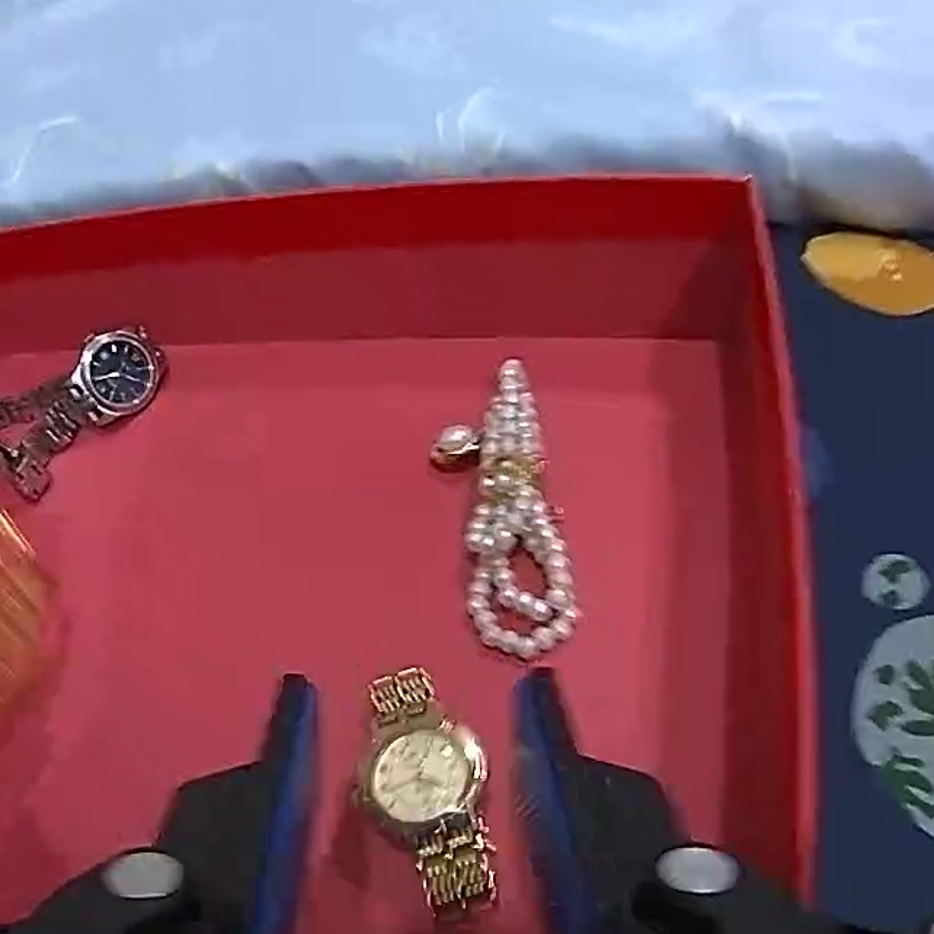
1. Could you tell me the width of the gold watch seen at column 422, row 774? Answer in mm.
Roughly 22 mm.
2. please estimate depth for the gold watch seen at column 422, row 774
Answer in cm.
15.0 cm, roughly.
